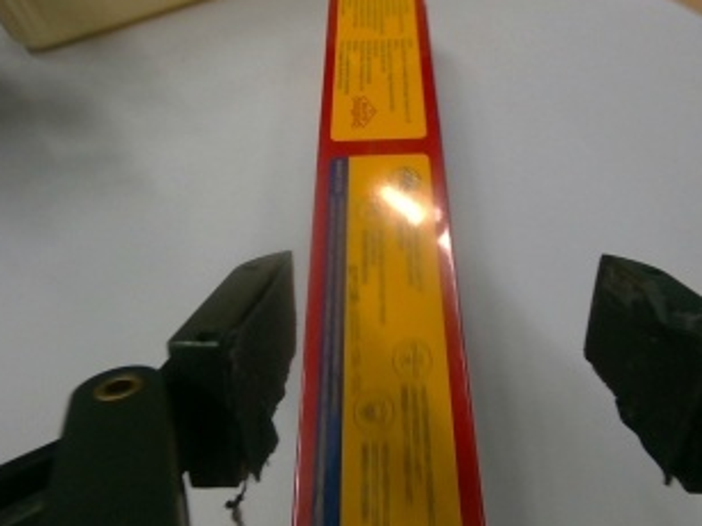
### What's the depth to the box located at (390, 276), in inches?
The box located at (390, 276) sits 6.7 in from the camera.

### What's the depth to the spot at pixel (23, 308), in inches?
The spot at pixel (23, 308) sits 9.3 in from the camera.

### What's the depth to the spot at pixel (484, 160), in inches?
The spot at pixel (484, 160) sits 10.7 in from the camera.

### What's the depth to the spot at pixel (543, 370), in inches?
The spot at pixel (543, 370) sits 8.2 in from the camera.

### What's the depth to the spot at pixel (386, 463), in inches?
The spot at pixel (386, 463) sits 5.5 in from the camera.

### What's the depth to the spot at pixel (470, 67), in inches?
The spot at pixel (470, 67) sits 12.4 in from the camera.

